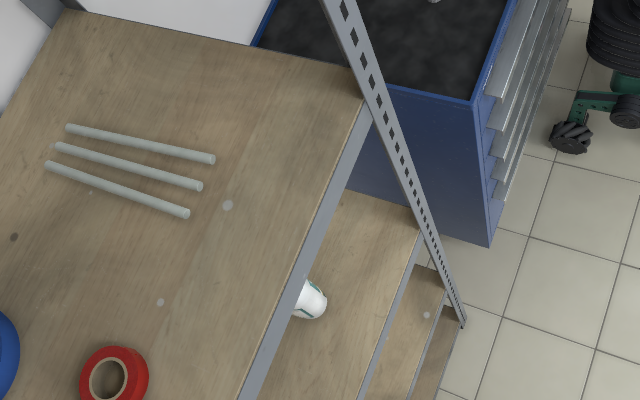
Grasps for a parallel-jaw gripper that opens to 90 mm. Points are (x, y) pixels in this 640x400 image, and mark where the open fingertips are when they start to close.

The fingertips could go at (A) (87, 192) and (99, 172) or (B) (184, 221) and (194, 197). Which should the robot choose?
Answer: A

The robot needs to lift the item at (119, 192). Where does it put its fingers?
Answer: [[109, 200], [119, 177]]

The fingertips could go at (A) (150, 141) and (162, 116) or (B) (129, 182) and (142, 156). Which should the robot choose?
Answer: B

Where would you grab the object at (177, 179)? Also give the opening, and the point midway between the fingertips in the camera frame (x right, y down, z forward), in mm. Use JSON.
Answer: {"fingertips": [[116, 177], [128, 154]], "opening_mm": 28, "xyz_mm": [-217, -38, 672]}

